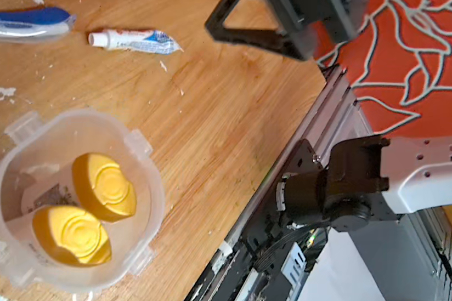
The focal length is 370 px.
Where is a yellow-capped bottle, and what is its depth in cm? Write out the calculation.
Pixel: (63, 235)
Endpoints: (59, 205), (59, 263)
Size in pixels = 263 - 205 = 58 px
Physical size ≈ 2.8 cm
Depth = focal length · physical size / size in pixels = 370 · 2.8 / 58 = 17.9 cm
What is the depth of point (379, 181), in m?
0.398
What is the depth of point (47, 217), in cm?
18.0
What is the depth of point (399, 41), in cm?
62.1
